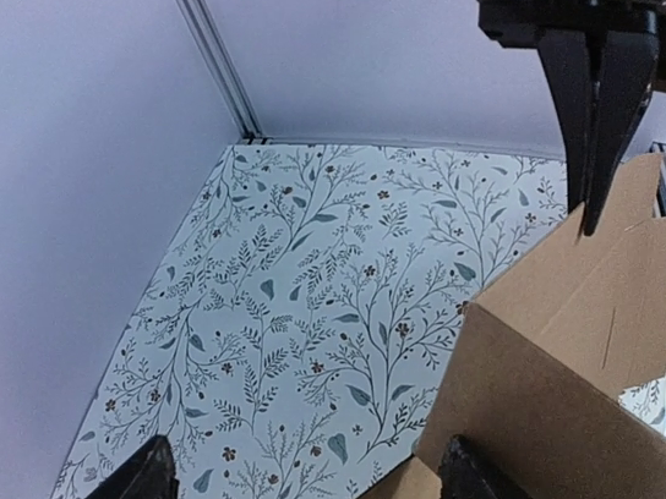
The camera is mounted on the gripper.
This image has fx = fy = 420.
1. What's the distance from my viewpoint to the point at (x=265, y=329)? Report lengths in centimetres. A rough figure will do.
51 centimeters
2. I'm wondering how far the point at (x=265, y=329) is from the point at (x=392, y=303). Report lengths in centimetres. A rough figure will do.
16 centimeters
3. Quick check: how far is the point at (x=654, y=312) from the point at (x=513, y=255)? Report lengths in centimetres. A rough figure will do.
21 centimeters
4. Could you work out the distance between the point at (x=125, y=235) and the point at (x=416, y=174)? Report lengths in centimetres. A rough figure will do.
43 centimeters
5. Along the viewing direction, how far away is the point at (x=125, y=235)? Report lengths in centimetres. A rough figure will do.
54 centimeters
